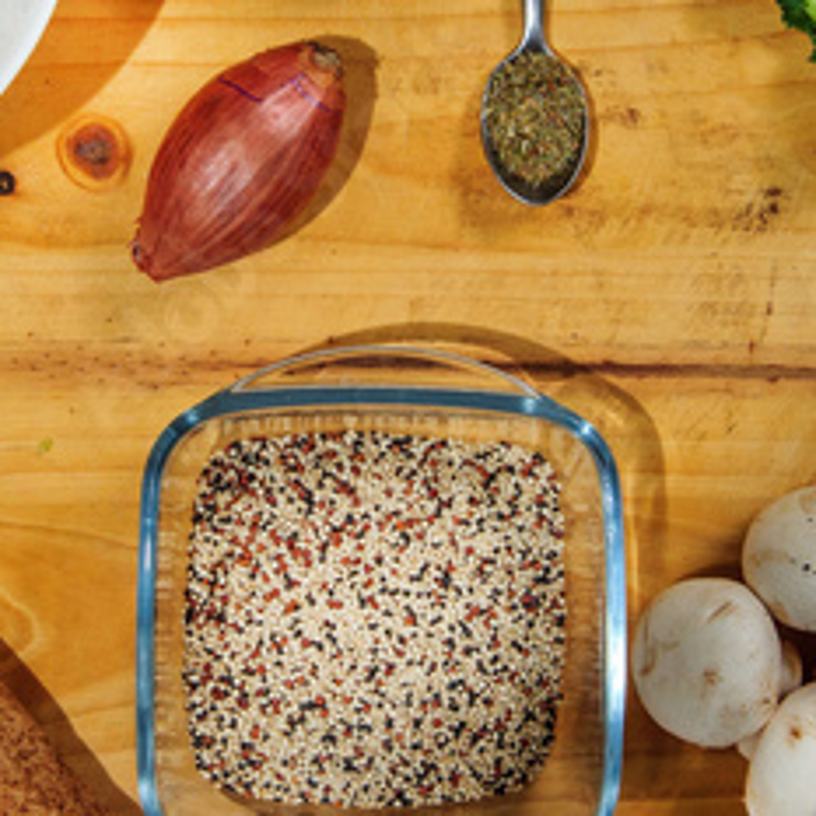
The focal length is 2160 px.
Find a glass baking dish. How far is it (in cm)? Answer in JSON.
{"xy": [390, 411], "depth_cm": 57.2}
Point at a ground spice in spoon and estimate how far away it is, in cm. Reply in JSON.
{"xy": [534, 120], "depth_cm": 56.7}
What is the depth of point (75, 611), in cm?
57.6
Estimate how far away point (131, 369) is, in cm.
57.7
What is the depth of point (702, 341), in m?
0.581
